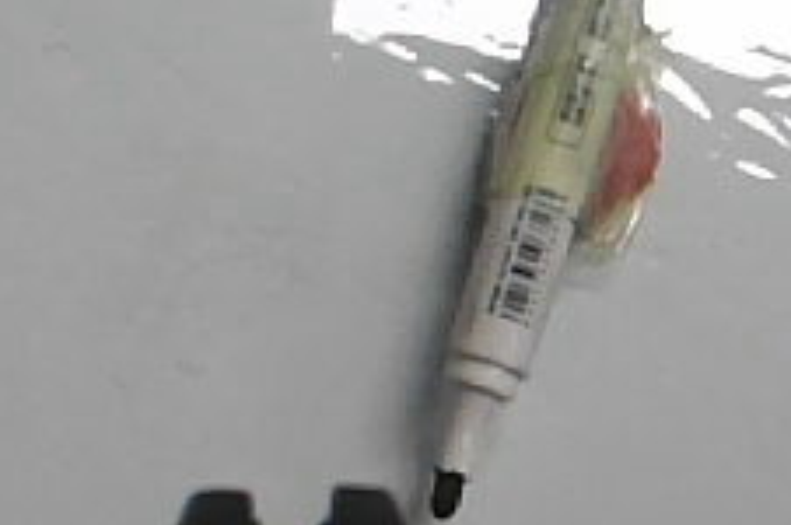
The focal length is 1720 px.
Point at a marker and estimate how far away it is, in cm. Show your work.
Location: (579, 106)
Edges: (495, 136), (641, 187)
Size in pixels = √((641 − 495)² + (187 − 136)²) = 155 px
Actual size ≈ 2.8 cm
Depth = focal length × actual size ÷ size in pixels = 1720 × 2.8 ÷ 155 = 31.1 cm
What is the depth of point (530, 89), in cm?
30.3
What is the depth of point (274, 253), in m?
0.307
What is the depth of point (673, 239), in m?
0.316
